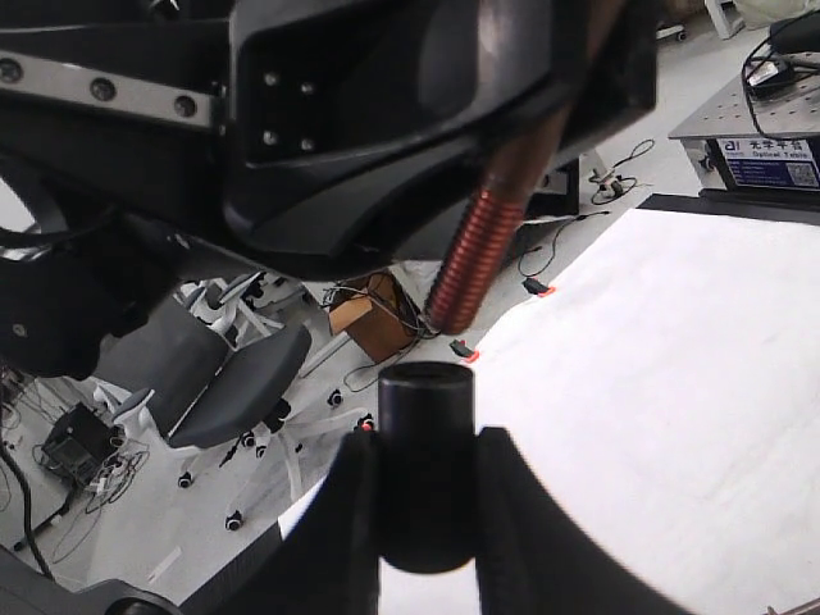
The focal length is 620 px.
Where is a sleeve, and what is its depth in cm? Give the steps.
Location: (426, 492)
Edges: (427, 361), (427, 573)
Size in pixels = 573 − 361 = 212 px
Actual size ≈ 3.4 cm
Distance from the camera = focal length × actual size ÷ size in pixels = 620 × 3.4 ÷ 212 = 9.9 cm
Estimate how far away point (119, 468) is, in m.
3.539
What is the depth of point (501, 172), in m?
0.095
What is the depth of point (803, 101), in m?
0.671
